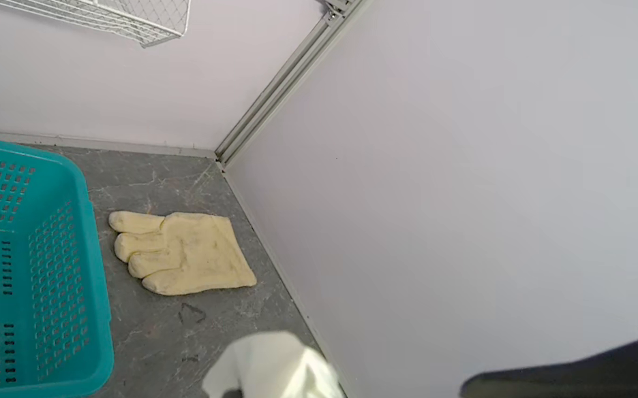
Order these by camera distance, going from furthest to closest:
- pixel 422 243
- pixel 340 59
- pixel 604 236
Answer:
1. pixel 340 59
2. pixel 422 243
3. pixel 604 236

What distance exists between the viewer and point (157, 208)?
2.394ft

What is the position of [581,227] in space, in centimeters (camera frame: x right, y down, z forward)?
(35.3, 3.2, 71.3)

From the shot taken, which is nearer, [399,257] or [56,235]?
[56,235]

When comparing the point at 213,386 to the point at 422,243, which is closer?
the point at 213,386

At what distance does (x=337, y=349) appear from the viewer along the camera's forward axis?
0.894m

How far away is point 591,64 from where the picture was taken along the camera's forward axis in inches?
27.48

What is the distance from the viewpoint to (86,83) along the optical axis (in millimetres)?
631

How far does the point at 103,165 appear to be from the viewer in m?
0.697

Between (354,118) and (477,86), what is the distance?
0.689 ft

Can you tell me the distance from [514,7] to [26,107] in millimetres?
741

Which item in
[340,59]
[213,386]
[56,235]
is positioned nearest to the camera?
[213,386]

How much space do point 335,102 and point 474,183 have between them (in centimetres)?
27.9

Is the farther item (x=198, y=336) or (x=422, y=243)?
(x=422, y=243)

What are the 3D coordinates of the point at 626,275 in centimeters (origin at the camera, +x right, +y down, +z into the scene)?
(39.3, 8.8, 69.3)

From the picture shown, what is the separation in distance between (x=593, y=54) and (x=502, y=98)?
12.1 cm

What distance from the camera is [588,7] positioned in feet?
2.284

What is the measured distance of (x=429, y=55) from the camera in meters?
0.800

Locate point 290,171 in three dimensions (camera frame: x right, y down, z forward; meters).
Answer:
(-0.064, -0.056, 0.935)

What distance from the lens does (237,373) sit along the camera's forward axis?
9.5 cm

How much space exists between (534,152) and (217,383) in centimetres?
72.6

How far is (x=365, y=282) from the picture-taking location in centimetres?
86.5

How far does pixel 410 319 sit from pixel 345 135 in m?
0.318
